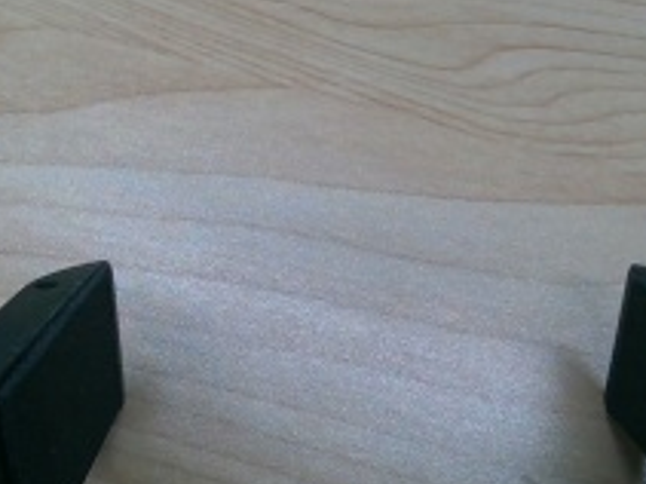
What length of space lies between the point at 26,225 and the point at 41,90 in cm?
3.2

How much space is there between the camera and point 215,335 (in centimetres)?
10.7

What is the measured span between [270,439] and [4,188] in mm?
67

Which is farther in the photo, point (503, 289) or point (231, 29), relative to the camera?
point (231, 29)

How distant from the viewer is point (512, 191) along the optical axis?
0.12 meters

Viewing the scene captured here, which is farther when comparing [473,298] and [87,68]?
[87,68]

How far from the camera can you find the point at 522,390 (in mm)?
104

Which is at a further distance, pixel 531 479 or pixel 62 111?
pixel 62 111

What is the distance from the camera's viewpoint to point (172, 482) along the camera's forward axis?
0.311 feet

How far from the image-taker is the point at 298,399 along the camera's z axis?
10.2 cm

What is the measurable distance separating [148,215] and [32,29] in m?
0.06

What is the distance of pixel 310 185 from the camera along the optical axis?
0.12 m

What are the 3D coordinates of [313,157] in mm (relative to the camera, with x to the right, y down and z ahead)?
(-2, -16, 125)

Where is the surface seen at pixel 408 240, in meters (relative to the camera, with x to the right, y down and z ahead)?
(0.015, 0.000, 0.117)

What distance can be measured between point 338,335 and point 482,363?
0.02 meters

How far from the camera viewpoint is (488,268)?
11.4cm

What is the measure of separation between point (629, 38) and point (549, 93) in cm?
2.5

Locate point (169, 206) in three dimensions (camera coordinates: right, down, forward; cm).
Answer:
(-2.7, -0.6, 11.9)

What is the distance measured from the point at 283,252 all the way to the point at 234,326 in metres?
0.02

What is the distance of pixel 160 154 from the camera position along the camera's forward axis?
125mm

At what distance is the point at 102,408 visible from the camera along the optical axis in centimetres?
8.8
